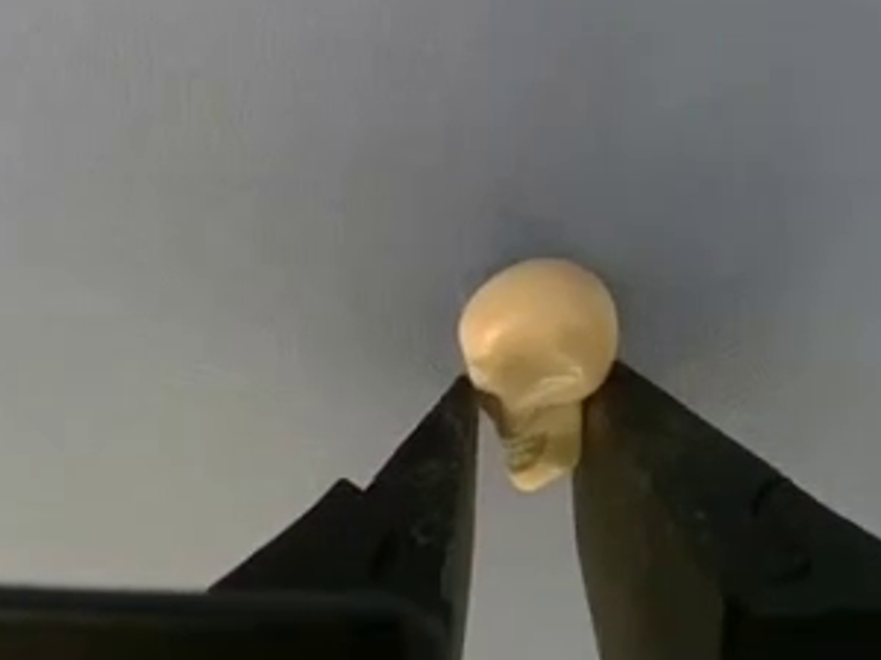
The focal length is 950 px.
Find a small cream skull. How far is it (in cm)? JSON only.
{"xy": [538, 356], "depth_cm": 9.7}
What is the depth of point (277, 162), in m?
0.102
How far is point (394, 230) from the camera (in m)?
0.104
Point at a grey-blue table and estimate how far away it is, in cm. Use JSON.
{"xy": [42, 86], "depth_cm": 10.3}
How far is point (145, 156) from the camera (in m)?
0.104
